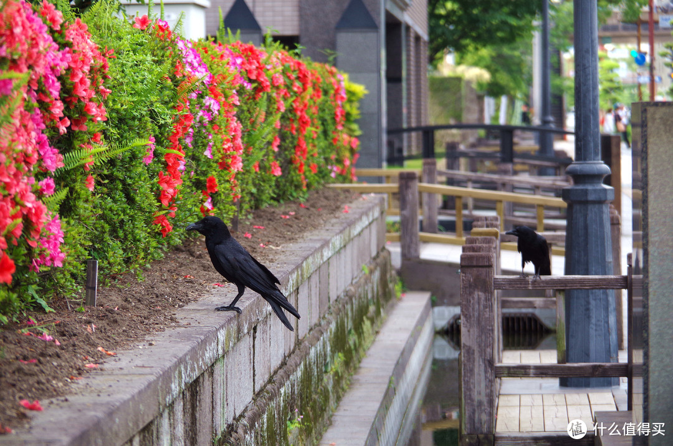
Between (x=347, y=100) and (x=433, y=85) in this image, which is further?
(x=433, y=85)

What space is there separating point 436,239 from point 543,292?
212 centimetres

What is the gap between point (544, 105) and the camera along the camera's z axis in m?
48.6

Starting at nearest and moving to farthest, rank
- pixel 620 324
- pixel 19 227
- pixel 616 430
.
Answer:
pixel 19 227, pixel 616 430, pixel 620 324

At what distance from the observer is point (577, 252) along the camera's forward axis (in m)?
12.0

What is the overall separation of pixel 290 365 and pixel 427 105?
3852 centimetres

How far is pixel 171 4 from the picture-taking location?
17.1 m

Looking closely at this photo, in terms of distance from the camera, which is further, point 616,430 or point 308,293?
point 308,293

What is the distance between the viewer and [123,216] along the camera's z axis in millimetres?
8180

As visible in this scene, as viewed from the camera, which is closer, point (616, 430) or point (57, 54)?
point (57, 54)

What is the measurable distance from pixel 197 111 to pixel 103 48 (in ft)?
8.31

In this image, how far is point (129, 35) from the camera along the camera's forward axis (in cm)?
838

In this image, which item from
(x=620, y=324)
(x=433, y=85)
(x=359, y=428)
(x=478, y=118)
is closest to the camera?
(x=359, y=428)

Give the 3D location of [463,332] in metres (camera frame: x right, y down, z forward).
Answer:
(0.81, 0.69, 9.81)

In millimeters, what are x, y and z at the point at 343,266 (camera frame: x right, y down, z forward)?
(60, 394, 14133)

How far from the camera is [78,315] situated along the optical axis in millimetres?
6797

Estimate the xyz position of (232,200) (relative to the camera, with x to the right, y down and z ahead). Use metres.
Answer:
(-0.81, -0.18, 12.05)

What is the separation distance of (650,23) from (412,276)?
24.2m

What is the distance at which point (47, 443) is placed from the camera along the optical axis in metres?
4.22

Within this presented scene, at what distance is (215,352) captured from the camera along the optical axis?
22.8 ft

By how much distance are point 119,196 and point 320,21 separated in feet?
71.5

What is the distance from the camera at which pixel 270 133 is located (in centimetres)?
1374

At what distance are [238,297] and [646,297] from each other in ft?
6.85
